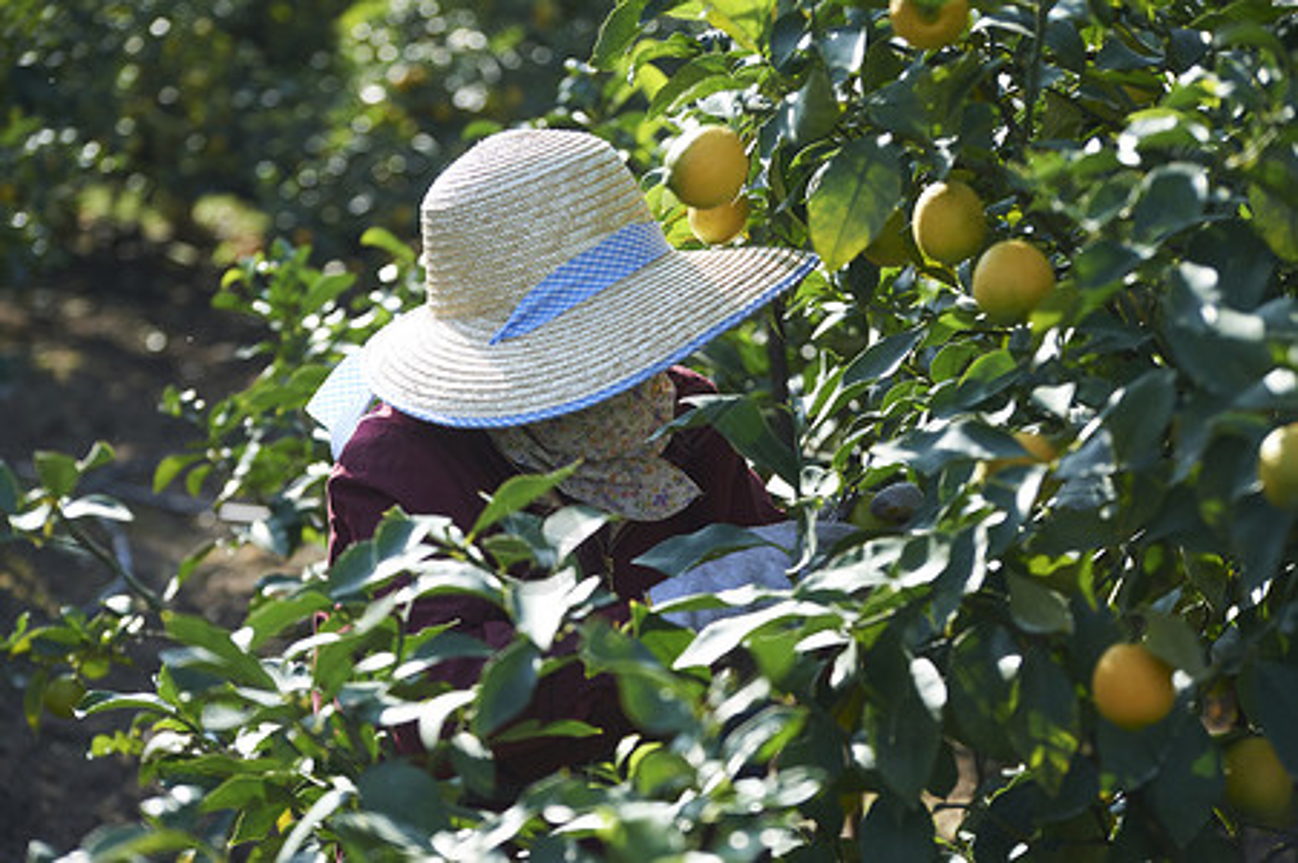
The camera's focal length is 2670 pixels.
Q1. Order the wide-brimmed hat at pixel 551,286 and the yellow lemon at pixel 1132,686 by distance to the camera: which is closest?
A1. The yellow lemon

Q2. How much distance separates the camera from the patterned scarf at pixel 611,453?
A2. Approximately 2.39 metres

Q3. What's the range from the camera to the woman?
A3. Approximately 2.30 metres

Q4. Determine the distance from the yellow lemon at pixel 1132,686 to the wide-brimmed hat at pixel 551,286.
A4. Approximately 0.75 metres

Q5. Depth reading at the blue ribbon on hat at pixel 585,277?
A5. Approximately 2.38 metres

